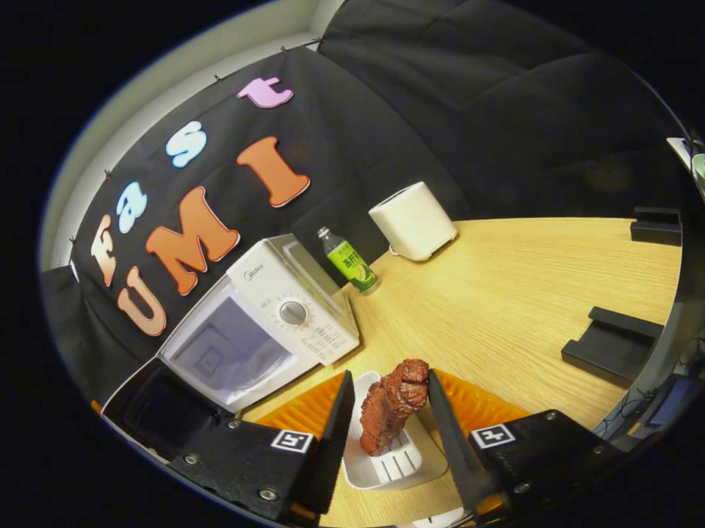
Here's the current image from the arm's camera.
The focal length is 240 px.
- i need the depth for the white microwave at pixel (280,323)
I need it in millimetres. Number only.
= 326
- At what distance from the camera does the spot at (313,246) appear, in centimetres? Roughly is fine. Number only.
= 77
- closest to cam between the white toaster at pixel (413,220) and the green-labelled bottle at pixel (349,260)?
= white toaster
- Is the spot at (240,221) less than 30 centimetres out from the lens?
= No
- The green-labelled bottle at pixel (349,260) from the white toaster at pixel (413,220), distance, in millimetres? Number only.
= 173
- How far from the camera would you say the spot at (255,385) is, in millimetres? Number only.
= 388
